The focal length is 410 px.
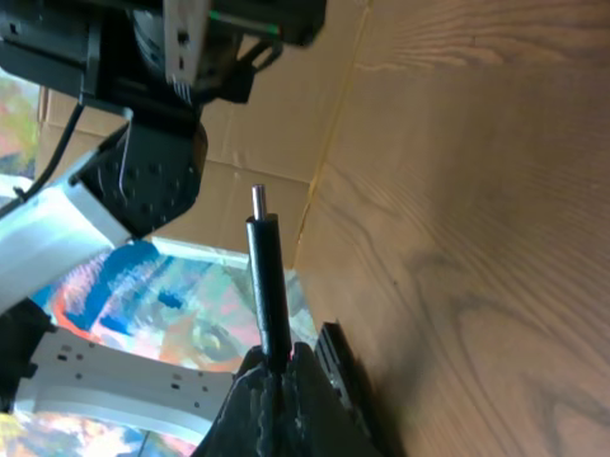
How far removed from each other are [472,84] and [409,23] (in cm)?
24.4

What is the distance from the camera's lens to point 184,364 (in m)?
1.052

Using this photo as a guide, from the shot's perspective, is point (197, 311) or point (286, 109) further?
point (197, 311)

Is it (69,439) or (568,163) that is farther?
(69,439)

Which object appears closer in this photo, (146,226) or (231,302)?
(146,226)

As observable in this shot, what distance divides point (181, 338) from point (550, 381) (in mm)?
903

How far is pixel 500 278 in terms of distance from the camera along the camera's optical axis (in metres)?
0.338

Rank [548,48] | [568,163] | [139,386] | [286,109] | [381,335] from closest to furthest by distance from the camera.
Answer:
[568,163]
[548,48]
[139,386]
[381,335]
[286,109]

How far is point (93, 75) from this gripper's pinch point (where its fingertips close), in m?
0.214

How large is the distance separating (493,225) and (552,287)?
8.0 centimetres

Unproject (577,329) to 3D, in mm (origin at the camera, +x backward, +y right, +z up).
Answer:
(-268, 167, -62)

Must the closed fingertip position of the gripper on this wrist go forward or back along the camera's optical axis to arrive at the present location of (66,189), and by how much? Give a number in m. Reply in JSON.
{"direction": "forward", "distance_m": 0.171}

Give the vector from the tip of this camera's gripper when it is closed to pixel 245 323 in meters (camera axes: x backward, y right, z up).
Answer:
(-0.946, -0.143, -0.206)

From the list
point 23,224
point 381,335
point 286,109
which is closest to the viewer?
point 23,224

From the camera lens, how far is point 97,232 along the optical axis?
278mm

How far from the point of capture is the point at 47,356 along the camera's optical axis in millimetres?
350

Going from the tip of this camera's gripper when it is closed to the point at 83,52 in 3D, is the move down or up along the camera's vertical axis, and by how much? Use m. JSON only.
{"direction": "up", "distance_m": 0.135}

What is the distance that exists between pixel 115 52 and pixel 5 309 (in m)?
0.229

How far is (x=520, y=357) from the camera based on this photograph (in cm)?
30.3

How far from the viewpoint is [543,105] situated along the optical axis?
332 mm

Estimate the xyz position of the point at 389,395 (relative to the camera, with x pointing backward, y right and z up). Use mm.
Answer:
(-458, 91, -182)

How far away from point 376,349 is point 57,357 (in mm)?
347

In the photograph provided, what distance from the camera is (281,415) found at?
67 mm

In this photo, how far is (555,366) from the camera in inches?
10.83

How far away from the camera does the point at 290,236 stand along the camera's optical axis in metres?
0.972

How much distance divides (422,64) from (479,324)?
1.158ft

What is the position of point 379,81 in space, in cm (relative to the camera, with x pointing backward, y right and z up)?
(-68.7, 12.0, 24.1)
